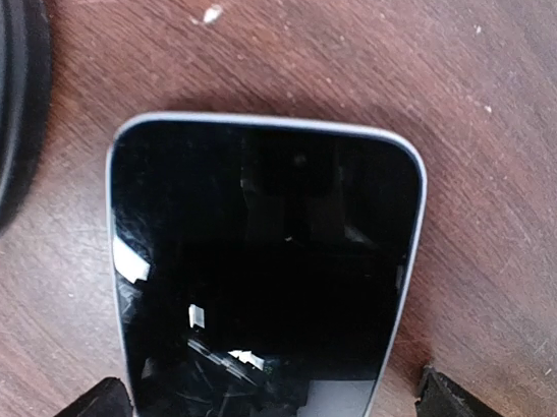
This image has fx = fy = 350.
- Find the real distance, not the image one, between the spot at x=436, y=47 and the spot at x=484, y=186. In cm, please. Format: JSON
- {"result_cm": 3.7}
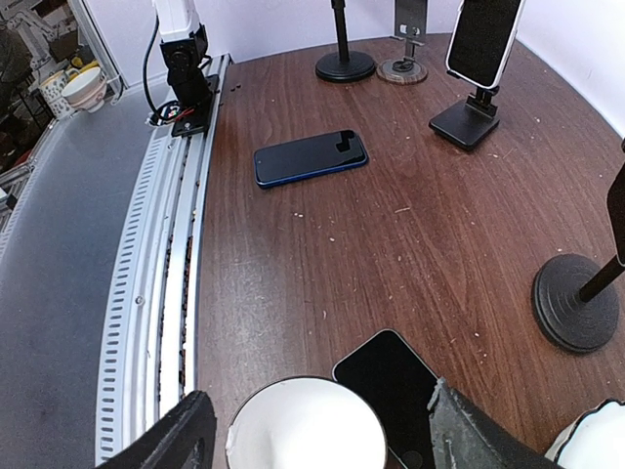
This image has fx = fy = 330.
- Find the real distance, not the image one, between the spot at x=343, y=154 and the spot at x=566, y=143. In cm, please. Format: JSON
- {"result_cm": 35.7}
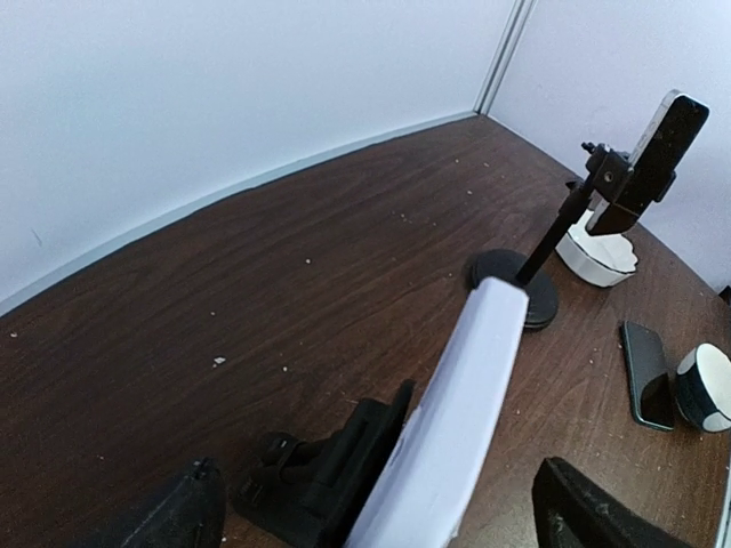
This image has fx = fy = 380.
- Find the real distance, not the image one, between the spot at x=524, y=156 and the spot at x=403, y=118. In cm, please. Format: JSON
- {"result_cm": 24.7}
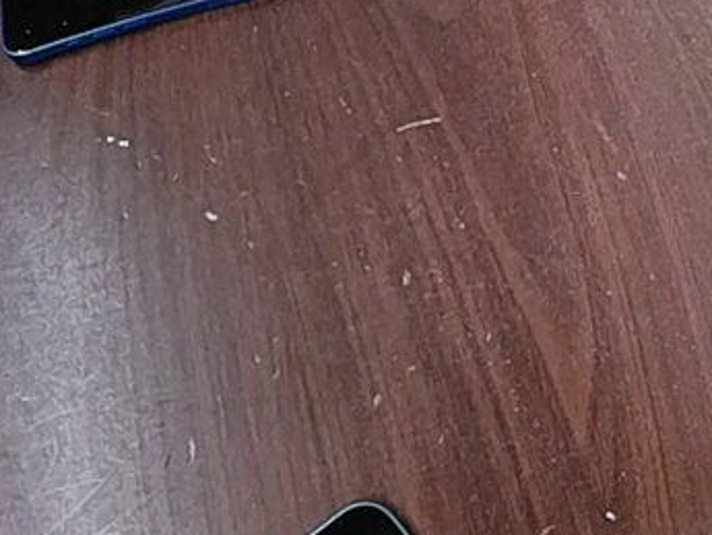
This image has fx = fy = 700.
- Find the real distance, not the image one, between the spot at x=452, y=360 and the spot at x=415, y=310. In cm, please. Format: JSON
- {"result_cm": 2.2}
